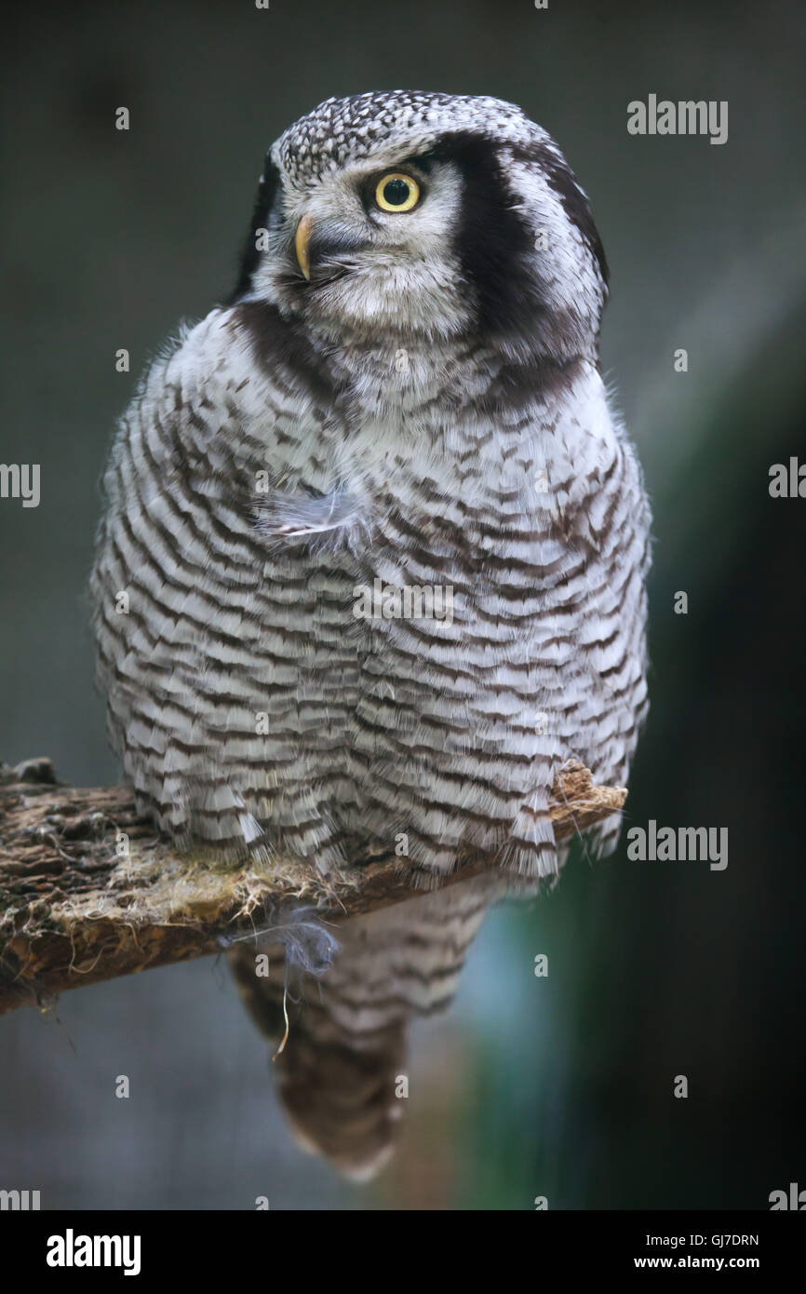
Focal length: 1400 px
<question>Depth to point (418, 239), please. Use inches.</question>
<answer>16.9</answer>
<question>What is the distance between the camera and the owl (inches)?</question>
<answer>17.3</answer>
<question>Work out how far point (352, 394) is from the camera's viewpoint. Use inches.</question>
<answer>17.5</answer>
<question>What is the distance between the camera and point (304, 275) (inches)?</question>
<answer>17.1</answer>
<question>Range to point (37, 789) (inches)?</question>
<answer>20.2</answer>
